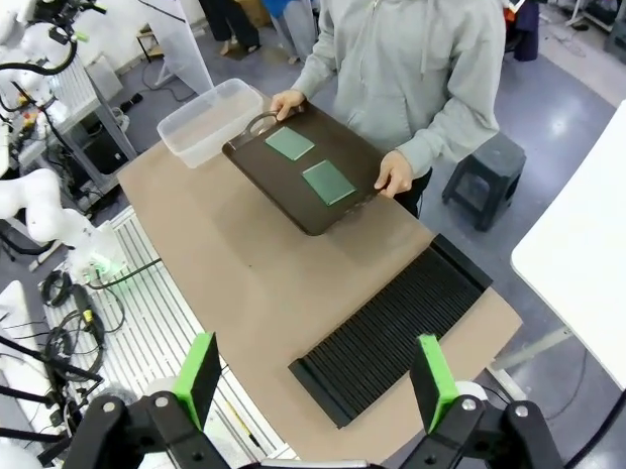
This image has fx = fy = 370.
At what distance from the camera does point 16,317 appear? 1.01 metres, roughly.
How far from the camera would you say point 463,206 is? Roughly 1.91 metres.
Of point 59,237 and point 125,237, which sits deeper in the scene? Point 125,237 lies farther out.
Between point 446,176 and point 546,223, which is nearer the lens? Should be point 546,223.
